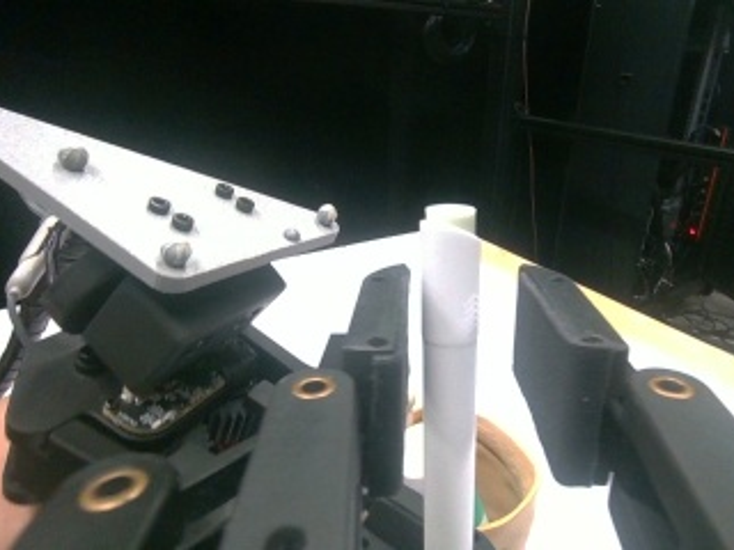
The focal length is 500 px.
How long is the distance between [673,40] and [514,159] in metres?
0.533

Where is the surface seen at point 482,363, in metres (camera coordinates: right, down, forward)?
(0.101, 0.077, 0.426)

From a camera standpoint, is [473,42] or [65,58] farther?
[473,42]

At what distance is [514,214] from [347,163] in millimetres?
591

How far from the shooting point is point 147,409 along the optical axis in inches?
5.21

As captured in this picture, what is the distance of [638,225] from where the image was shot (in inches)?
58.85

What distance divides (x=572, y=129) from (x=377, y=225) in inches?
23.50

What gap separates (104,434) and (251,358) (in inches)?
1.86

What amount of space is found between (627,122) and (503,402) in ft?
4.263

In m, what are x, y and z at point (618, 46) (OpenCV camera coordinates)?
(0.681, -0.620, 1.290)

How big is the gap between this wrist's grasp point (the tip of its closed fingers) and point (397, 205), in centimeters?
139.1

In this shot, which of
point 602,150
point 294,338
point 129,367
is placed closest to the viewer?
point 129,367

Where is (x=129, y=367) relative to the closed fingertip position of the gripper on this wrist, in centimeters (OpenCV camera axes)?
(-7.4, 1.5, 1.1)

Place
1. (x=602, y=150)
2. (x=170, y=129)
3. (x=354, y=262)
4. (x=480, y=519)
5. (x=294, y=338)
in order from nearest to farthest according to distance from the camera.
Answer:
(x=480, y=519) → (x=294, y=338) → (x=354, y=262) → (x=170, y=129) → (x=602, y=150)

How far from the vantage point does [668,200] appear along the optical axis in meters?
1.765

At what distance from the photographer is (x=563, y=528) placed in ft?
0.893

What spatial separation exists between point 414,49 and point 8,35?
892 millimetres

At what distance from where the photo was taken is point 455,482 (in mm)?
102

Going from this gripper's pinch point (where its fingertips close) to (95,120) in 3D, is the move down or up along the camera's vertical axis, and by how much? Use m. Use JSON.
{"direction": "up", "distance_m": 0.320}

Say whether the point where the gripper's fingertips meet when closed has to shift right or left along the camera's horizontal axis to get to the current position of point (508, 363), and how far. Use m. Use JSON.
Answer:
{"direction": "right", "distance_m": 0.104}

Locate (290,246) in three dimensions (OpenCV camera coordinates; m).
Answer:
(-0.020, -0.007, 0.132)

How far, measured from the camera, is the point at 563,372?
0.070 meters

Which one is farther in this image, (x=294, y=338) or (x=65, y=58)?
(x=65, y=58)

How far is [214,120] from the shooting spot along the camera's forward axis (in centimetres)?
116.3

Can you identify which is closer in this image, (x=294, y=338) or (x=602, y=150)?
(x=294, y=338)

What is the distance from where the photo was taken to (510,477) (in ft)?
0.770

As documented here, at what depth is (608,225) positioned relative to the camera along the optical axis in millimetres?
1475
